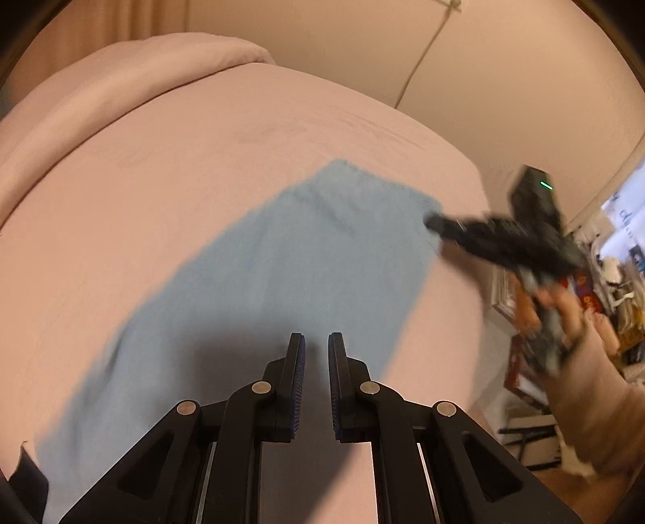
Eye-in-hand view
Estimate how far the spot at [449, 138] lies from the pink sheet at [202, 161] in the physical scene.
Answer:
79.7 centimetres
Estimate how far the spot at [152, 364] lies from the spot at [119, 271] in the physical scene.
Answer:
10.1 centimetres
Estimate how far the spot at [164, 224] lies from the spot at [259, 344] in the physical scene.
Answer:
16.0 centimetres
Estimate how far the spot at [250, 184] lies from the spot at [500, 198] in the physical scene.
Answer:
91.5 centimetres
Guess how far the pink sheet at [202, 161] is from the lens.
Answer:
27.1 centimetres
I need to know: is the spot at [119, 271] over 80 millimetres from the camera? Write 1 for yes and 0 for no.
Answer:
1
